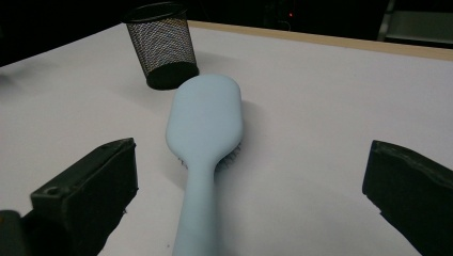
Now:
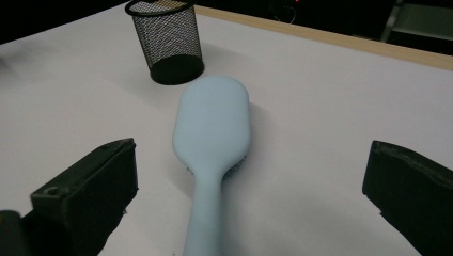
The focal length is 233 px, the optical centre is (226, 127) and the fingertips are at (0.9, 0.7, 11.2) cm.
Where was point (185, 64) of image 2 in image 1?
[180, 70]
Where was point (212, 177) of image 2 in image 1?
[204, 167]
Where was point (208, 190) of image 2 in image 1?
[201, 179]
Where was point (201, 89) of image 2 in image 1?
[193, 85]
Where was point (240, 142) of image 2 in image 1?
[232, 133]
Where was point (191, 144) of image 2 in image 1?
[184, 136]
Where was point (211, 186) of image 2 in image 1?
[203, 176]
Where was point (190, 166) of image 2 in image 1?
[183, 158]
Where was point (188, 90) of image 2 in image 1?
[181, 87]
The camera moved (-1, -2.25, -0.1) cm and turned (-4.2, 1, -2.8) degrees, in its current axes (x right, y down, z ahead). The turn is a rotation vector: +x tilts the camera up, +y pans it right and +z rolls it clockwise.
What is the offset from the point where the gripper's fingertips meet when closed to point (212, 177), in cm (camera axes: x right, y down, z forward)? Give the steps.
Match in image 1: (204, 167)
Lens distortion: small
Without the rotation = (204, 167) rotated by (4.2, -1, 2.8) degrees = (199, 148)
Shift in y = 148 − 177 = -29 px
Pixels from centre = 148 − 127 = 21 px
Depth = (focal length × move down − pixels from centre × move ahead) / shift = (233 × (-2.25) − 21 × (-0.1)) / (-29) = (-524.25 − (-2.1)) / (-29) = -522.15 / (-29) = 18.0 cm
Right of the camera = (x − centre x) × depth / focal length = (212 − 226) × 18.0 / 233 = -1.1 cm
Down from the camera = (y − centre y) × depth / focal length = (177 − 127) × 18.0 / 233 = 3.9 cm
Offset = (right, down, depth) − fingertips = (-1.1, 3.9, 18.0) − (0.9, 0.7, 11.2) = (-2.0, 3.2, 6.8) cm
Between the fingers? no
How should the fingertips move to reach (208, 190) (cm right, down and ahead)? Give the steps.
Match in image 1: (201, 179)
Lens distortion: small
Without the rotation = (201, 179) rotated by (4.2, -1, 2.8) degrees = (195, 160)
Shift in y = 160 − 190 = -30 px
Pixels from centre = 160 − 127 = 33 px
Depth = (focal length × move down − pixels from centre × move ahead) / shift = (233 × (-2.25) − 33 × (-0.1)) / (-30) = (-524.25 − (-3.3)) / (-30) = -520.95 / (-30) = 17.4 cm
Right of the camera = (x − centre x) × depth / focal length = (208 − 226) × 17.4 / 233 = -1.3 cm
Down from the camera = (y − centre y) × depth / focal length = (190 − 127) × 17.4 / 233 = 4.7 cm
Offset = (right, down, depth) − fingertips = (-1.3, 4.7, 17.4) − (0.9, 0.7, 11.2) = (-2.2, 4.0, 6.2) cm
Between the fingers? no
